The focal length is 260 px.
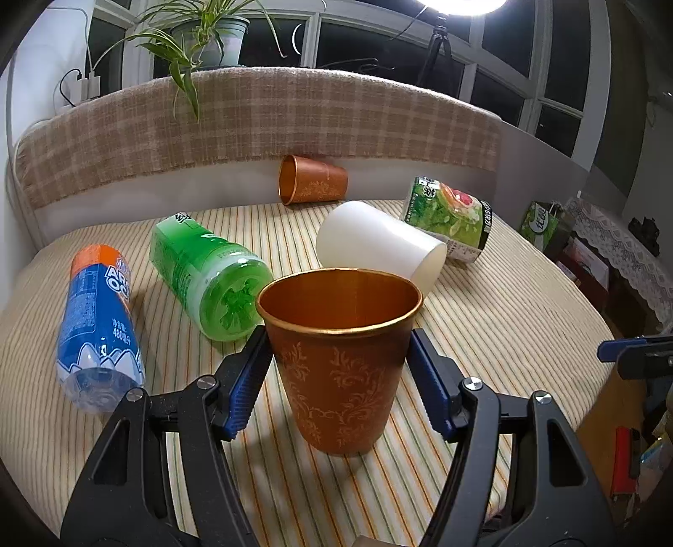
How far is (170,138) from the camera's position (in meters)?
0.26

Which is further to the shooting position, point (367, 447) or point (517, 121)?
point (517, 121)

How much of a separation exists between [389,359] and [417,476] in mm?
99

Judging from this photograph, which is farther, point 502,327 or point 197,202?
point 197,202

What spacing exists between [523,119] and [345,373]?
2.22 meters

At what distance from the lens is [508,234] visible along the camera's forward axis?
38.7cm

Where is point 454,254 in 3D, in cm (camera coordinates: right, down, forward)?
(13.4, -1.4, 27.5)

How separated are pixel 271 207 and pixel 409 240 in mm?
228

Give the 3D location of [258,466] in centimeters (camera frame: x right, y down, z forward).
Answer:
(-4.5, 11.5, 11.1)

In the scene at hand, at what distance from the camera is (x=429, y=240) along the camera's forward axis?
18.2cm

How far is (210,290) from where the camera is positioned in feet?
0.46

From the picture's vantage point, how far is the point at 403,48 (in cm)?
88.7

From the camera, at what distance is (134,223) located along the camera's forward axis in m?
0.29

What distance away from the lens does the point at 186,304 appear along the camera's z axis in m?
0.15

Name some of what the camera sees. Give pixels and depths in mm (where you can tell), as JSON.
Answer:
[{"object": "green-labelled juice bottle", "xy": [200, 270], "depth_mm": 144}, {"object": "striped cloth", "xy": [505, 320], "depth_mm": 226}, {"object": "orange patterned cup", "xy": [340, 358], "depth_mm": 84}, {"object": "blue bottle", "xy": [99, 320]}, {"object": "padded plaid backrest", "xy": [253, 118], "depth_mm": 293}, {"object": "white cup", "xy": [379, 242], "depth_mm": 187}]

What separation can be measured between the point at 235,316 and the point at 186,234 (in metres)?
0.08

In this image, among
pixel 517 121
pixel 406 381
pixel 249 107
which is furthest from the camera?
pixel 517 121

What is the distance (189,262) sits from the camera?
15.1 cm
